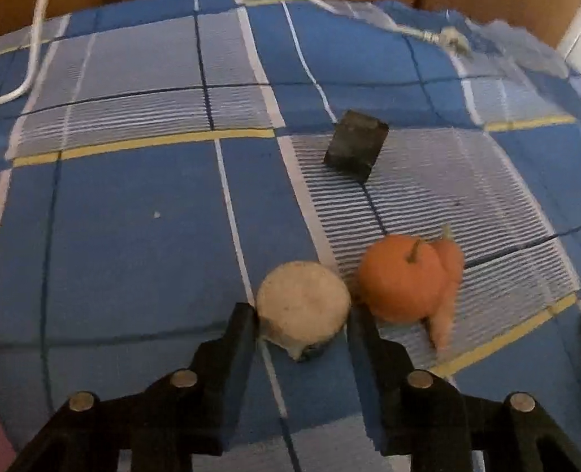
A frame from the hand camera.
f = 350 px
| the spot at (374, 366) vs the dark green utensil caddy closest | No dark green utensil caddy in this image. |
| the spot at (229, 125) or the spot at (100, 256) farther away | The spot at (229, 125). |
